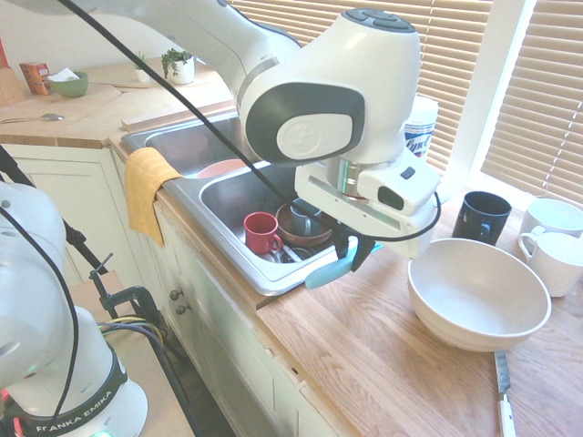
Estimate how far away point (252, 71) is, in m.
0.340
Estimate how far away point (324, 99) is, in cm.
30.4
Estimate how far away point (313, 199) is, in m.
0.507
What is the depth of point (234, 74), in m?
0.378
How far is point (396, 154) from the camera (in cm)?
38.0
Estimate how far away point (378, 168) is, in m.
0.382
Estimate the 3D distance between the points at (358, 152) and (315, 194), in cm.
13.5
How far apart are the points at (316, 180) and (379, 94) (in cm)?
17.7
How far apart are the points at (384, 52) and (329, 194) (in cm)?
20.6
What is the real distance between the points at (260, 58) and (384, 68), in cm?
11.8
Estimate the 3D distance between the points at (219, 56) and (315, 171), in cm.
17.9
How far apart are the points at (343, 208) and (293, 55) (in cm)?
21.1
